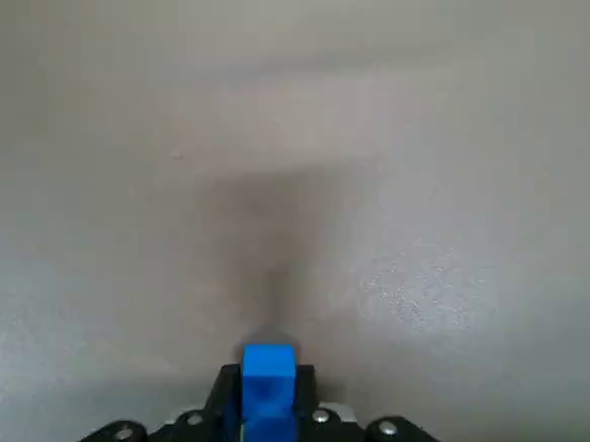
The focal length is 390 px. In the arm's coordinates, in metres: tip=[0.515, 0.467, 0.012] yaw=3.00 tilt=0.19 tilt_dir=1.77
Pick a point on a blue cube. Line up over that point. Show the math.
Blue cube: pixel (268, 392)
Where the gripper would land: (271, 381)
Error right in the image ≈ -0.002 m
Error up in the image ≈ 0.011 m (as if seen from straight overhead; perspective puts the point's pixel below the landing spot)
Image right, in the arm's axes = (cos(yaw), sin(yaw)) = (cos(3.00), sin(3.00)) = (-0.990, 0.141)
Image up, in the arm's axes = (-sin(yaw), cos(yaw)) = (-0.141, -0.990)
Move = error right · image right + error up · image up = -0.002 · (-0.990, 0.141) + 0.011 · (-0.141, -0.990) = (0.000, -0.011) m
New position = tip + move = (0.515, 0.467) + (0.000, -0.011) = (0.515, 0.456) m
Distance to move = √(0.000² + (-0.011)²) = 0.011 m
Lined up to begin with (within 0.02 m)? 0.011 < 0.02, so yes
